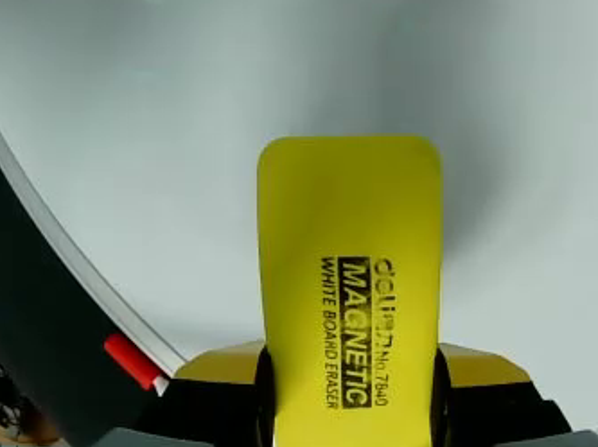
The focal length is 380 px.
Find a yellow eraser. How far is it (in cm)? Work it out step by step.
Position in the image: (349, 203)
Opposite edges: (264, 309), (437, 309)
Size in the image = 437 - 264 = 173 px
Physical size ≈ 4.3 cm
Distance from the camera = focal length · physical size / size in the image = 380 · 4.3 / 173 = 9.4 cm
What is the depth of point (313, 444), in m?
0.087
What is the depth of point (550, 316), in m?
0.167
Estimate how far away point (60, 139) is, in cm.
17.8
